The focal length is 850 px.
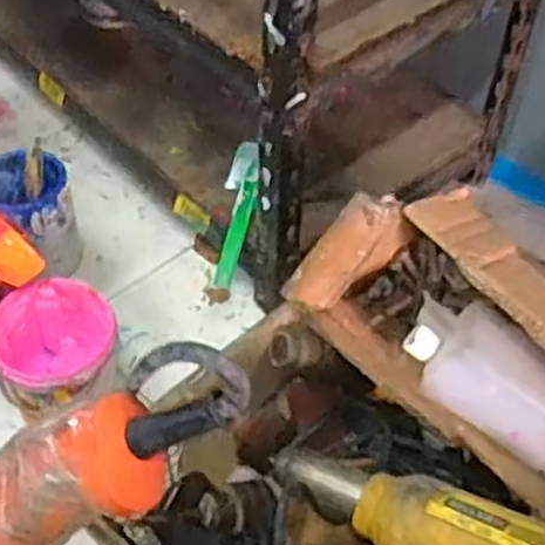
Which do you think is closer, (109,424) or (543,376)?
(109,424)

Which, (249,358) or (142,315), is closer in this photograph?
(249,358)

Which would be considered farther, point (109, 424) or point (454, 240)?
point (454, 240)

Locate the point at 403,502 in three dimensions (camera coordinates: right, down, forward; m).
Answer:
(0.090, 0.162, 0.618)

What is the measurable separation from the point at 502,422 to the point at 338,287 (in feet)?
0.546

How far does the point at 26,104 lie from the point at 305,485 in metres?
0.744

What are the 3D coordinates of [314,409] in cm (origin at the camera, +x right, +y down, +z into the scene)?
(3.8, 13.4, 84.2)

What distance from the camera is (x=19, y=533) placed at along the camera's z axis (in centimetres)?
31.8

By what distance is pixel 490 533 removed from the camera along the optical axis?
23.06 inches

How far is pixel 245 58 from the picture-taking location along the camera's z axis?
0.764 meters

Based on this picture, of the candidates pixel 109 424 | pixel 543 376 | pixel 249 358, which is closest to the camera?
pixel 109 424

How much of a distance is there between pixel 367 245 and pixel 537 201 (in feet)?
1.412

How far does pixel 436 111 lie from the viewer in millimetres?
1089

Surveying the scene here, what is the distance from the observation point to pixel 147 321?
3.147 ft

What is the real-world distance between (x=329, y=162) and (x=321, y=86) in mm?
245

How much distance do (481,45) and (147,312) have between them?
20.07 inches

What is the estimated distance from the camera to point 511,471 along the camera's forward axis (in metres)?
0.709

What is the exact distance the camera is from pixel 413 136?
1042mm

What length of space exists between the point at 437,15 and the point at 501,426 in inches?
14.96

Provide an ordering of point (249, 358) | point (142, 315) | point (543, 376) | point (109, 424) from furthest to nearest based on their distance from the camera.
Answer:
point (142, 315) → point (249, 358) → point (543, 376) → point (109, 424)

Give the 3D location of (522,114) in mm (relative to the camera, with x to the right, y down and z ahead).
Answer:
(289, -187, 1080)

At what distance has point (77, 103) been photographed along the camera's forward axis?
3.660 feet

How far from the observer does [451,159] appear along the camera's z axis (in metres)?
1.012
